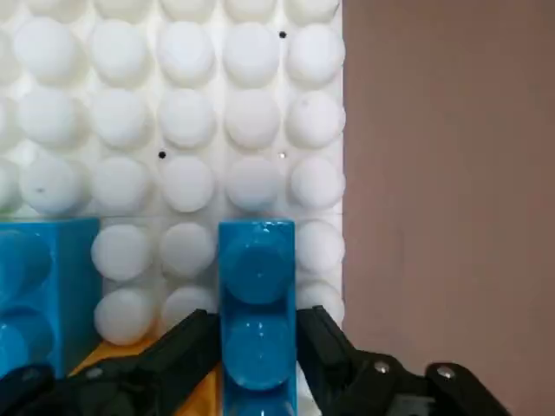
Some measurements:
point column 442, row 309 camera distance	0.21 metres.
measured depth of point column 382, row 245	0.20 metres.
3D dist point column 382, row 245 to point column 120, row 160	0.15 metres.
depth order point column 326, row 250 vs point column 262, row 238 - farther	Point column 326, row 250.
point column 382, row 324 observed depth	0.21 metres.
